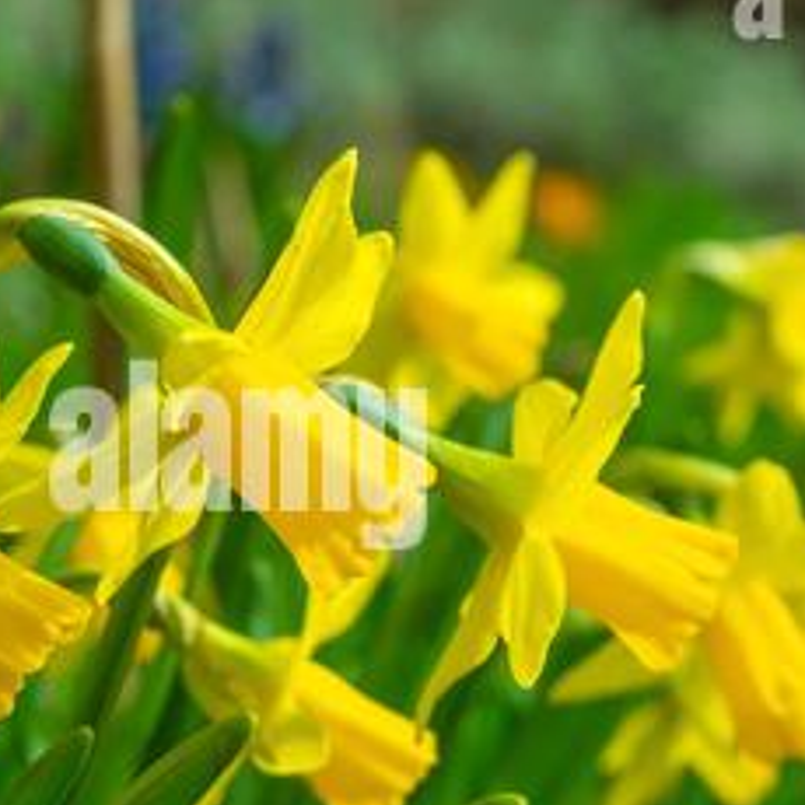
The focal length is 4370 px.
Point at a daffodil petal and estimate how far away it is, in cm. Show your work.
Pixel: (320, 281)
Edge pixels: (292, 362), (355, 155)
Apparent size = √((355 - 292)² + (362 - 155)²) = 216 px
Actual size ≈ 2.2 cm
Depth = focal length · actual size / apparent size = 4370 · 2.2 / 216 = 44.5 cm
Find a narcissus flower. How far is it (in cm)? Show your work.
Pixel: (278, 383)
Edge pixels: (50, 218), (383, 547)
Apparent size = √((383 - 50)² + (547 - 218)²) = 468 px
Actual size ≈ 4.8 cm
Depth = focal length · actual size / apparent size = 4370 · 4.8 / 468 = 44.8 cm
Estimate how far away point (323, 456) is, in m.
0.443
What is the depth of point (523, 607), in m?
0.476
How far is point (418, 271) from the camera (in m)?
0.692
